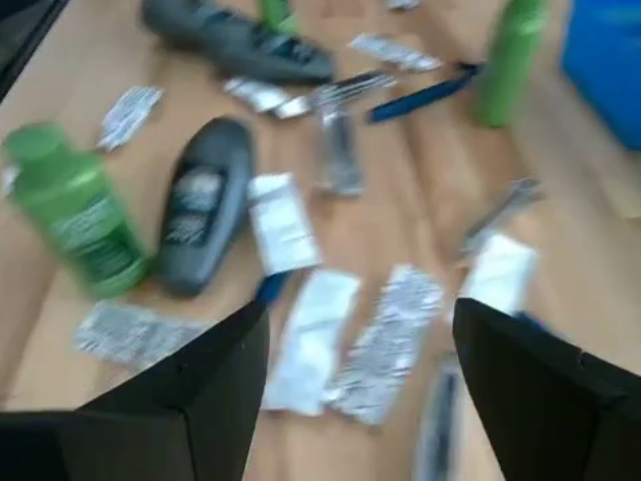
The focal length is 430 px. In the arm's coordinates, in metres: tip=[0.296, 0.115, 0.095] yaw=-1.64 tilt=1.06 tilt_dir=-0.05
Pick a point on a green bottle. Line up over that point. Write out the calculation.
Green bottle: pixel (62, 193)
Where the gripper would land: (361, 438)
Gap right in the picture ≈ -0.120 m
Gap up in the picture ≈ 0.072 m
Picture right, in the arm's axes = (cos(yaw), sin(yaw)) = (cos(-1.64), sin(-1.64)) = (-0.069, -0.998)
Picture up, in the arm's axes = (-sin(yaw), cos(yaw)) = (0.998, -0.069)
Move = gap right × picture right + gap up × picture up = -0.120 × (-0.069, -0.998) + 0.072 × (0.998, -0.069) = (0.080, 0.115) m
Target = tip + move = (0.296, 0.115) + (0.080, 0.115) = (0.376, 0.230) m
Length of the move = √(0.080² + 0.115²) = 0.140 m
Lined up before moving (within 0.02 m)? 0.140 ≥ 0.02, so no
